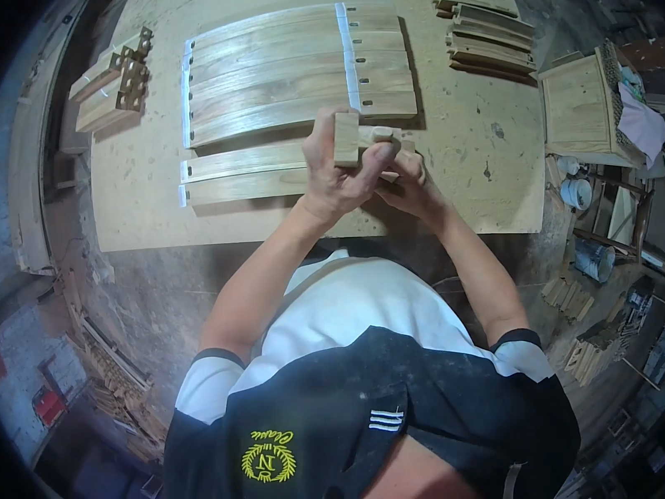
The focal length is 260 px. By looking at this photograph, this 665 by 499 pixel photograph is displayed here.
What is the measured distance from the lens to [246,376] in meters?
0.227

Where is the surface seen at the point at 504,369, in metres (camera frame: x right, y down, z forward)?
(0.199, 0.141, 0.225)

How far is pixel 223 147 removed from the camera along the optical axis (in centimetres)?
44.7

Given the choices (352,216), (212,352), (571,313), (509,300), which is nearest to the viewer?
(212,352)

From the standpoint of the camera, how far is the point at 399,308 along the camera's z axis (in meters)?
0.283

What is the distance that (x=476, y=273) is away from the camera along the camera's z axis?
34.0cm

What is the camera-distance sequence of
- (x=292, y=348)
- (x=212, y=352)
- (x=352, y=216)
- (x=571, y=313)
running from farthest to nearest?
(x=571, y=313) → (x=352, y=216) → (x=212, y=352) → (x=292, y=348)

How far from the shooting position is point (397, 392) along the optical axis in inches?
7.58

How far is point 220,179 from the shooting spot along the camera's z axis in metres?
0.433

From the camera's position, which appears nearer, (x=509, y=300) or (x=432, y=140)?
(x=509, y=300)

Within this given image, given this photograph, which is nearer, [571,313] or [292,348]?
[292,348]

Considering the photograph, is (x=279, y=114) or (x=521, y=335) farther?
(x=279, y=114)

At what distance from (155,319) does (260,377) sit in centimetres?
192.1

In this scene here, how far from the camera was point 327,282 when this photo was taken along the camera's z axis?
35.3 cm

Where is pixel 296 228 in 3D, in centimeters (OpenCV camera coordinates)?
(-4.2, -2.4, 29.3)

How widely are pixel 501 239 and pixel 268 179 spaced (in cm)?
129.4

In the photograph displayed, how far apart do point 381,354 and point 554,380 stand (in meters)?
0.237

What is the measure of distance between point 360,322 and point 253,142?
38.4 cm

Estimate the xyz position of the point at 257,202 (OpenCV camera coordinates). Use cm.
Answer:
(-14.9, -9.2, 48.6)

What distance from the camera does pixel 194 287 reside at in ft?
4.779

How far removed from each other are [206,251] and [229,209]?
100.3cm

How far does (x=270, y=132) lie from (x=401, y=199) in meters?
0.286

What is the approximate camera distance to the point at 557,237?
123.3 cm
